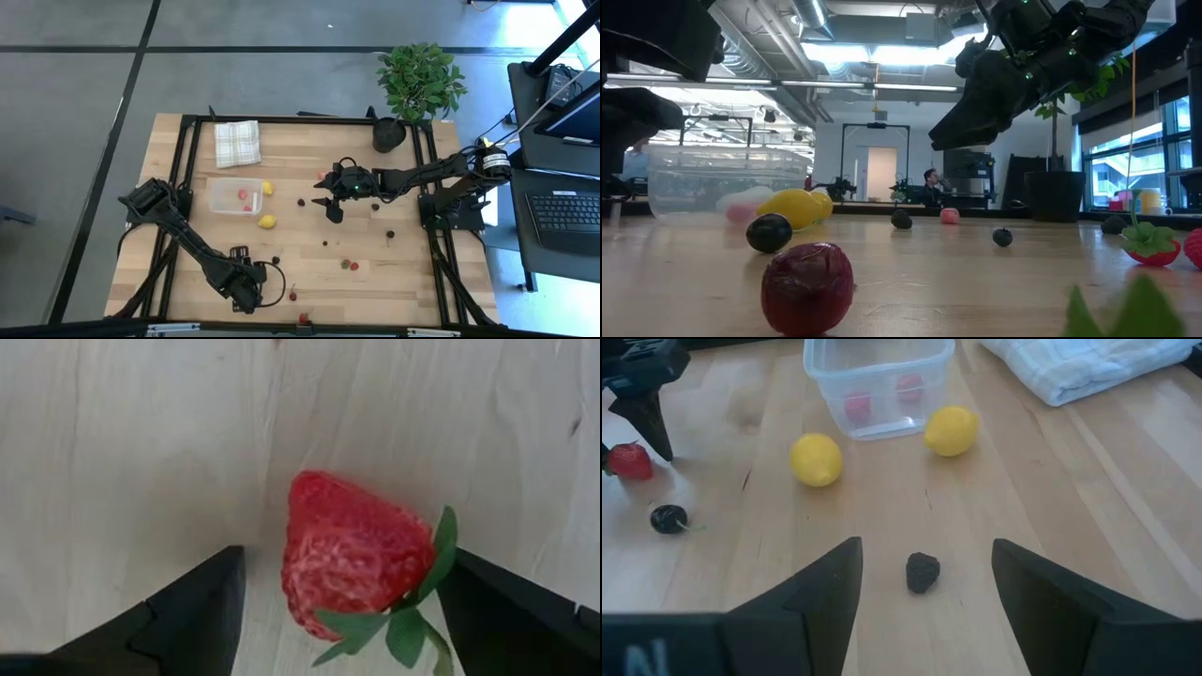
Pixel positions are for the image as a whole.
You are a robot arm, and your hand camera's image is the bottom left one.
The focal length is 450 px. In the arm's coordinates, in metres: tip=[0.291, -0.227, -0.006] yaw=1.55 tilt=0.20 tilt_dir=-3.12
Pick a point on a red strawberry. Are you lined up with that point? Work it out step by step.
Red strawberry: pixel (348, 572)
Where the gripper would land: (330, 565)
Error right in the image ≈ 0.001 m
Error up in the image ≈ 0.007 m
Image right, in the arm's axes = (cos(yaw), sin(yaw)) = (cos(1.55), sin(1.55)) = (0.021, 1.000)
Image up, in the arm's axes = (-sin(yaw), cos(yaw)) = (-1.000, 0.021)
Move = error right × image right + error up × image up = 0.001 × (0.021, 1.000) + 0.007 × (-1.000, 0.021) = (-0.007, 0.001) m
Target = tip + move = (0.291, -0.227) + (-0.007, 0.001) = (0.284, -0.226) m
Distance to move = √((-0.007)² + 0.001²) = 0.007 m
Lined up (within 0.02 m)? 0.007 < 0.02, so yes
